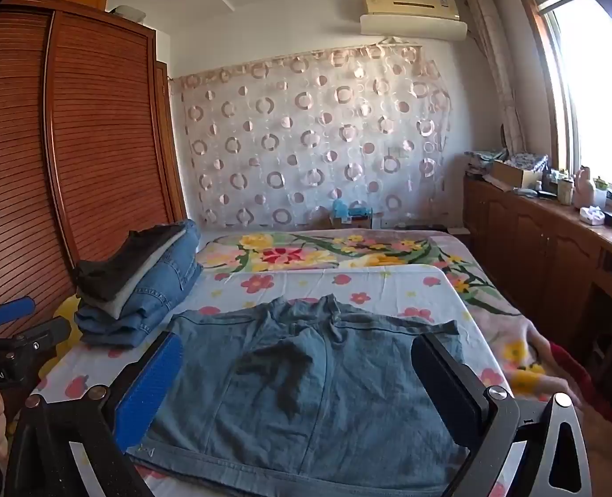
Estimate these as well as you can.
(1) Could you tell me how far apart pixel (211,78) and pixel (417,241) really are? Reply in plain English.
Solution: Around 6.7 feet.
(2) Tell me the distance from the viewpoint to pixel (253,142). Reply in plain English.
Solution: I'd say 7.2 feet.
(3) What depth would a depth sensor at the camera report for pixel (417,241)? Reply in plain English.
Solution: Estimated at 4.4 feet.
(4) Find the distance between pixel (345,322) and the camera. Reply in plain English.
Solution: Somewhere near 0.9 feet.
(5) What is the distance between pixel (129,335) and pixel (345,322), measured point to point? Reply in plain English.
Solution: Roughly 0.8 feet.
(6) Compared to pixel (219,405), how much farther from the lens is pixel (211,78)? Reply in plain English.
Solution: Pixel (211,78) sits 6.1 feet further back.
